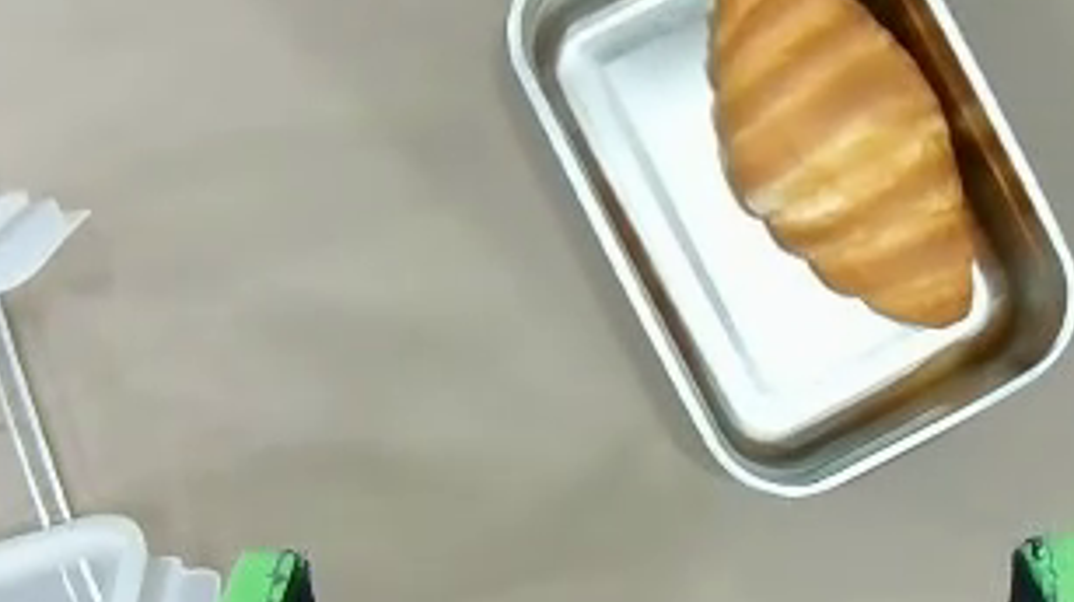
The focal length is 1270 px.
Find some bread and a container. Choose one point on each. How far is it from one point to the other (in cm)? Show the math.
Bread: at (827, 113), depth ~ 39.0 cm
Container: at (806, 386), depth ~ 42.6 cm
Difference across the image ~ 9.0 cm
Depth difference = 42.6 - 39.0 = 3.6 cm
Straight-line distance = sqrt(difference across the image**2 + depth difference**2) = sqrt(9.0**2 + 3.6**2) = 9.7 cm
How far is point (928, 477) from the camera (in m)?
0.426
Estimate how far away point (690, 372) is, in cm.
42.0
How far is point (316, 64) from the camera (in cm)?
43.7
